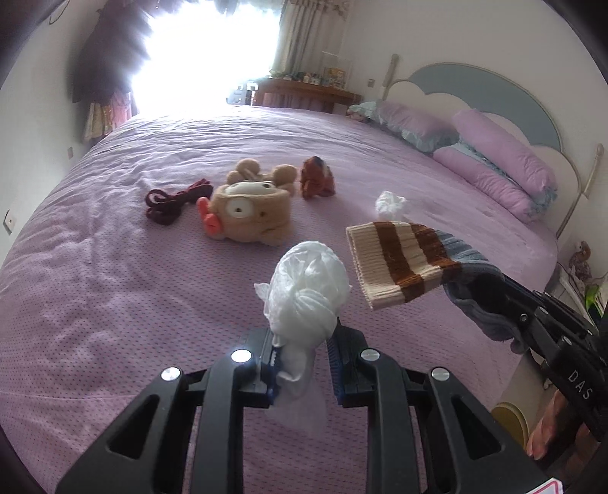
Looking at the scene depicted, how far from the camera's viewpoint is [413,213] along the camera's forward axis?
0.40m

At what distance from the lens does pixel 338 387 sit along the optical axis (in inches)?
2.64

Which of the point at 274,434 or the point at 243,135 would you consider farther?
the point at 243,135

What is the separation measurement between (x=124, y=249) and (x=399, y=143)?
50.80 inches

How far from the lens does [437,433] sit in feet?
0.14

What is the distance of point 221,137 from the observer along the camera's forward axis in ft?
1.78

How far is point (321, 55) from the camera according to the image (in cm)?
185.5

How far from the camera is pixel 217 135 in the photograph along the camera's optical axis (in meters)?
0.56

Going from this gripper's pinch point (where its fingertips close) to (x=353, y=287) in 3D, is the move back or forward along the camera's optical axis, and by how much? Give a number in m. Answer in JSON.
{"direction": "forward", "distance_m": 0.092}

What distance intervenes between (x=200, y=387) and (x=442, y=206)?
0.58m

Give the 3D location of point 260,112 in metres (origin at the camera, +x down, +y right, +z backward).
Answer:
(-0.722, -0.229, -1.017)

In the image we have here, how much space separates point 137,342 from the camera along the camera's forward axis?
0.426 feet

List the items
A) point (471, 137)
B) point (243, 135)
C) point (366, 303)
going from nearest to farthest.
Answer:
point (366, 303) → point (243, 135) → point (471, 137)

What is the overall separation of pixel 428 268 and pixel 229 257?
6.96 inches

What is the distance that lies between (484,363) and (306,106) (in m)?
2.63

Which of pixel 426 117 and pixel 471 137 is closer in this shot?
pixel 471 137

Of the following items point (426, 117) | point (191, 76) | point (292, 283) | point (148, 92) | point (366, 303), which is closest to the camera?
point (292, 283)

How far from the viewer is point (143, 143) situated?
1.501ft

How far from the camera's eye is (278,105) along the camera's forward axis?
192.4 cm

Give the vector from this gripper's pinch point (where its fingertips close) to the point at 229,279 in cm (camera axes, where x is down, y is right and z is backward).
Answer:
(-1.2, -6.7, -6.8)

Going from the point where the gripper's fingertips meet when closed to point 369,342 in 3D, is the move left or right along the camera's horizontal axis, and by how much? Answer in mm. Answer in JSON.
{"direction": "right", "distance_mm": 52}

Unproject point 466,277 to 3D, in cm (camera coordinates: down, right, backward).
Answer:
(1.3, 8.8, -10.7)

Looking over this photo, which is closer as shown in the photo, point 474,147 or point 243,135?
point 243,135

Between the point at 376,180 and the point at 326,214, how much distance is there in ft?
0.79

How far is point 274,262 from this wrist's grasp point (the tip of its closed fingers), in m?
0.10

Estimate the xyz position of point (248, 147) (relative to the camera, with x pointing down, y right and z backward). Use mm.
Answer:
(-251, -135, -498)

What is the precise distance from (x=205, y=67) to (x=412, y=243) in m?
2.68
